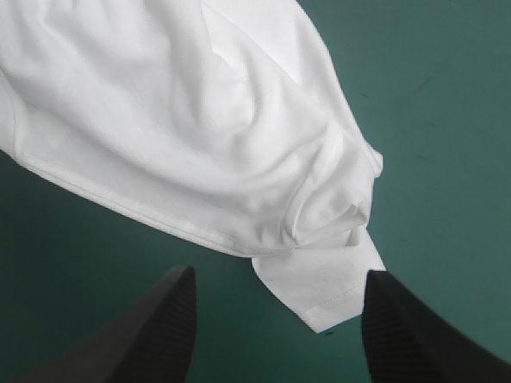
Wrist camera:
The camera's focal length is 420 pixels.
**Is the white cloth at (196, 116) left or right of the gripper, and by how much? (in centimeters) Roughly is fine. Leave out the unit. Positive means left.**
+5

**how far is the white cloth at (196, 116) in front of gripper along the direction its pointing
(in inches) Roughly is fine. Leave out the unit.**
6

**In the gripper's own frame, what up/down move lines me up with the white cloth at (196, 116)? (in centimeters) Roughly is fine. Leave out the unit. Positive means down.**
-2

